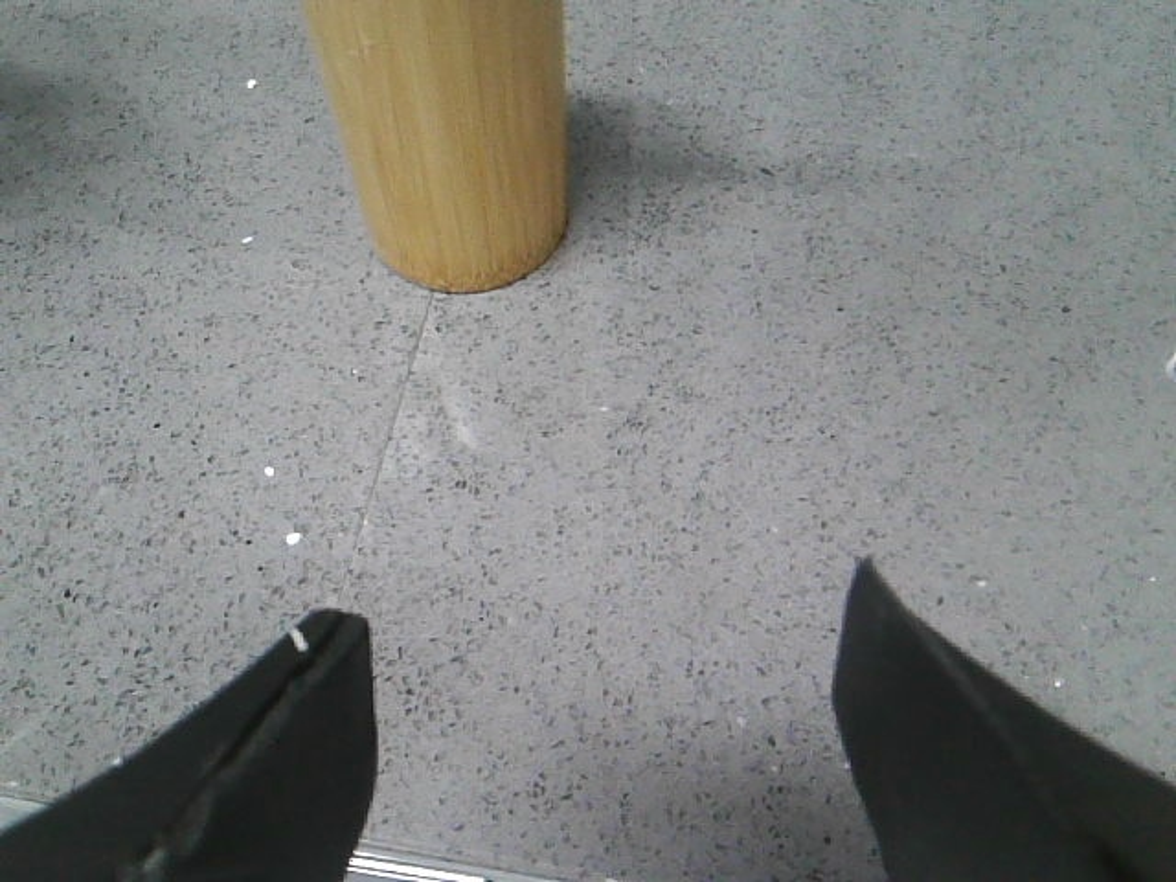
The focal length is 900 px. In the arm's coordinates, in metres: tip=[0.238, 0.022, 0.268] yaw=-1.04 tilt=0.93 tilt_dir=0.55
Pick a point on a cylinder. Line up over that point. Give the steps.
Cylinder: at (443, 87)
Where the gripper would land: (621, 846)
Error right in the picture ≈ -0.044 m
Error up in the picture ≈ 0.189 m
Picture right, in the arm's axes = (cos(yaw), sin(yaw)) = (cos(-1.04), sin(-1.04)) = (0.506, -0.862)
Picture up, in the arm's axes = (-sin(yaw), cos(yaw)) = (0.862, 0.506)
Move = error right × picture right + error up × picture up = -0.044 × (0.506, -0.862) + 0.189 × (0.862, 0.506) = (0.141, 0.134) m
Goal = tip + move = (0.238, 0.022) + (0.141, 0.134) = (0.379, 0.156) m
Distance to move = √(0.141² + 0.134²) = 0.195 m
Lined up to begin with (within 0.02 m)? 0.195 ≥ 0.02, so no
